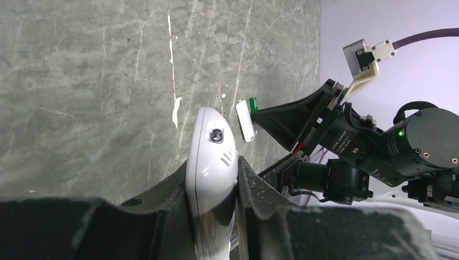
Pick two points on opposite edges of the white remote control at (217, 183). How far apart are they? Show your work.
Physical size: about 2.2 cm
Endpoints: (185, 182), (236, 184)
Size in pixels = sqrt((236 - 185)^2 + (184 - 182)^2) = 51 px
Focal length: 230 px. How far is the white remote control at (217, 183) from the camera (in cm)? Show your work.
Depth = focal length * physical size / size in pixels = 230 * 2.2 / 51 = 9.9 cm
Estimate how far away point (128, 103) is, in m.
0.19
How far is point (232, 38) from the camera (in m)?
0.32
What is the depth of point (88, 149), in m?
0.17
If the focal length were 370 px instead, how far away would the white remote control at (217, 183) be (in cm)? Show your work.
Depth = focal length * physical size / size in pixels = 370 * 2.2 / 51 = 16.0 cm
